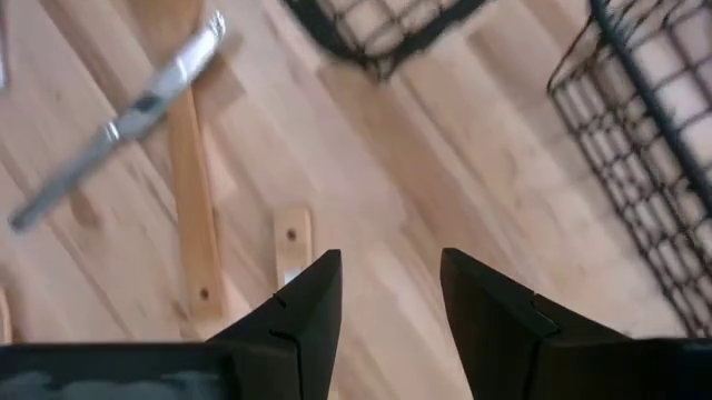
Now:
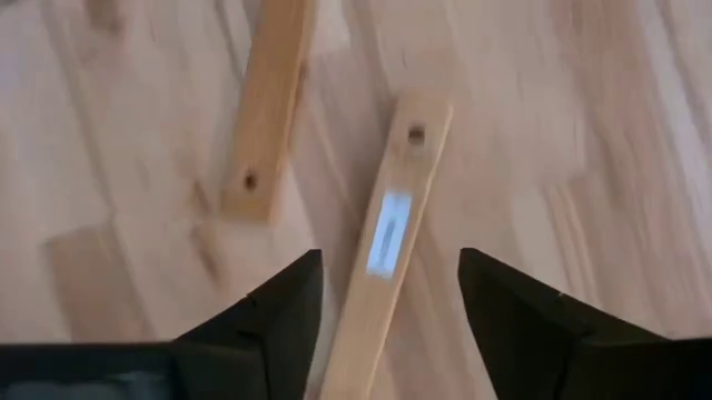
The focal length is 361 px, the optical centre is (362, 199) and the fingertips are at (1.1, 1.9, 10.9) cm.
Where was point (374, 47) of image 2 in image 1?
[251, 183]
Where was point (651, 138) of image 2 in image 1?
[442, 186]
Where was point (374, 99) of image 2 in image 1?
[261, 216]
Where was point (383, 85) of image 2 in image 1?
[263, 203]
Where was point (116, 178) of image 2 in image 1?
[124, 314]
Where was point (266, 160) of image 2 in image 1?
[209, 278]
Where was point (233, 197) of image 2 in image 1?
[196, 306]
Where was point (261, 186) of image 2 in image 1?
[211, 294]
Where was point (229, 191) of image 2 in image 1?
[193, 304]
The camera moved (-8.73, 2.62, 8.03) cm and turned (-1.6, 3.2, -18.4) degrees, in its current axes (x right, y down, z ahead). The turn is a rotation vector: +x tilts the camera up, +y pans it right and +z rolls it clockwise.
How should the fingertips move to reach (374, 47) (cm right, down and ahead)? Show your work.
Same point in image 1: (251, 183)
Lens distortion: small
Without the rotation = (251, 183) rotated by (1.6, -3.2, 18.4) degrees = (241, 134)
Parallax in x = 241 − 374 = -133 px
Pixels from centre = 241 − 362 = -121 px
Depth = (focal length × move right − pixels from centre × move ahead) ÷ parallax = (361 × (-8.73) − (-121) × 8.03) ÷ (-133) = (-3151.53 − (-971.63)) ÷ (-133) = -2179.9 ÷ (-133) = 16.4 cm
Right of the camera = (x − centre x) × depth ÷ focal length = (374 − 362) × 16.4 ÷ 361 = 0.5 cm
Down from the camera = (y − centre y) × depth ÷ focal length = (47 − 199) × 16.4 ÷ 361 = -6.9 cm
Offset = (right, down, depth) − fingertips = (0.5, -6.9, 16.4) − (1.1, 1.9, 10.9) = (-0.6, -8.8, 5.5) cm
If I closed now, would that point be between the fingertips? no
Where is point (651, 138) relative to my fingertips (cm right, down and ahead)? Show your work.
Same point in image 1: (442, 186)
Lens distortion: small
Without the rotation = (442, 186) rotated by (1.6, -3.2, 18.4) degrees = (423, 199)
Parallax in x = 423 − 651 = -228 px
Pixels from centre = 423 − 362 = 61 px
Depth = (focal length × move right − pixels from centre × move ahead) ÷ parallax = (361 × (-8.73) − 61 × 8.03) ÷ (-228) = (-3151.53 − 489.83) ÷ (-228) = -3641.36 ÷ (-228) = 16.0 cm
Right of the camera ≈ 13.0 cm
Down from the camera ≈ -2.8 cm
Offset = (right, down, depth) − fingertips = (13.0, -2.8, 16.0) − (1.1, 1.9, 10.9) = (11.9, -4.7, 5.1) cm
If I closed now, would that point be between the fingertips? no
